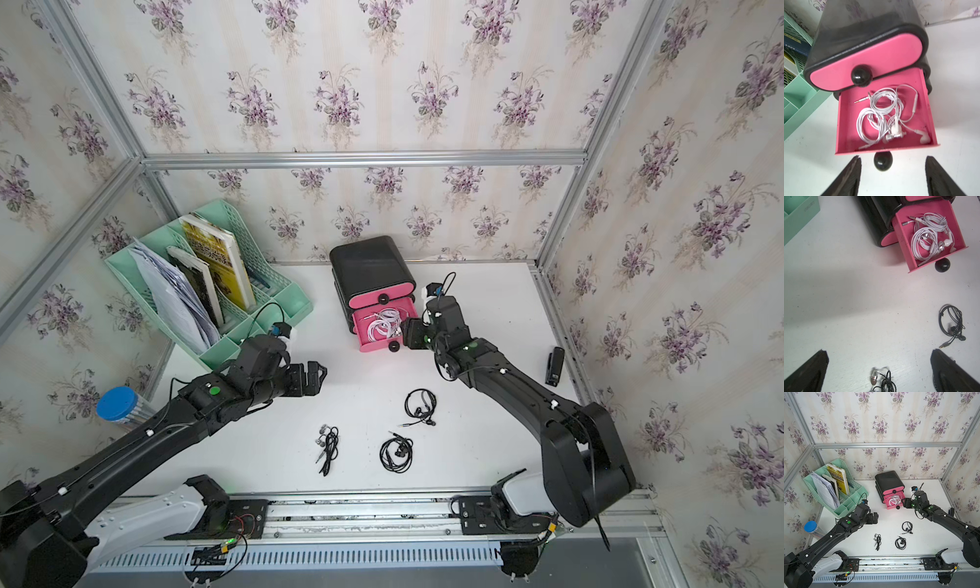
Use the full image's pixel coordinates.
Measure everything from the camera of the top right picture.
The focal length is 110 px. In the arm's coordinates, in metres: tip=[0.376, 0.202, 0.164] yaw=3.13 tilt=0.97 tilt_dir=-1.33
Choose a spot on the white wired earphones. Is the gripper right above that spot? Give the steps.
White wired earphones: pixel (882, 116)
Spot straight below the gripper: (918, 160)
Error right in the image: about -0.042 m
Error up in the image: about 0.063 m
Image right, in the arm's axes = (cos(yaw), sin(yaw)) = (cos(3.13), sin(3.13)) = (-1.000, 0.012)
Image up, in the arm's axes = (-sin(yaw), cos(yaw)) = (-0.012, -1.000)
Move = error right * image right + error up * image up = -0.042 * (-1.000, 0.012) + 0.063 * (-0.012, -1.000) = (0.041, -0.064) m
Goal = tip + move = (0.376, 0.202) + (0.041, -0.064) = (0.417, 0.138) m
Distance to move = sqrt(0.041^2 + (-0.064)^2) = 0.076 m
Lined up (within 0.02 m)? 0.076 >= 0.02, so no
